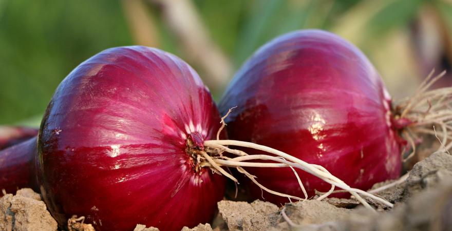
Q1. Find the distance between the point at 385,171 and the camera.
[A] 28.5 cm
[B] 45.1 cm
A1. A

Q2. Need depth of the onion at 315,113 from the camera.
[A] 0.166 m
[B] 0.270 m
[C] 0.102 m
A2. B

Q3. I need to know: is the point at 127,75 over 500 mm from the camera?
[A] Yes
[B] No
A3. B

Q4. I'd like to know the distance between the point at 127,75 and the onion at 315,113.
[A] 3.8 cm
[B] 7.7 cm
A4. B

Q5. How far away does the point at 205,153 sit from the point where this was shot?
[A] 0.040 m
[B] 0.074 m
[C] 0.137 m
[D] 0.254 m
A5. D

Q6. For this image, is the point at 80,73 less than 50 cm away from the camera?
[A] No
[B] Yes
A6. B

